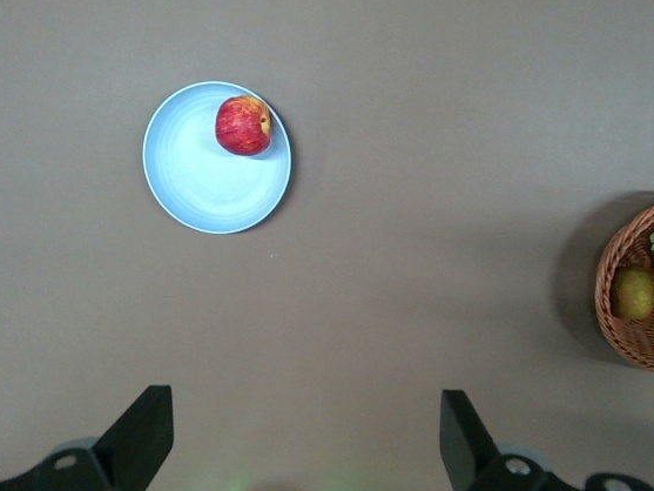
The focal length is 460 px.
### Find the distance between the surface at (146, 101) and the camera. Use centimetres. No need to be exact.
About 62 centimetres

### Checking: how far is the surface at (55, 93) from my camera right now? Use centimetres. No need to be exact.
About 63 centimetres

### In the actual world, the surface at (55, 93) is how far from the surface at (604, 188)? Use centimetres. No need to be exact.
About 77 centimetres

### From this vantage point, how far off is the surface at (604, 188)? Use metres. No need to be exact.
About 0.61 metres

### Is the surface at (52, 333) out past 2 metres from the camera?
No

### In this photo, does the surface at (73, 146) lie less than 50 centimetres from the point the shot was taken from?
No

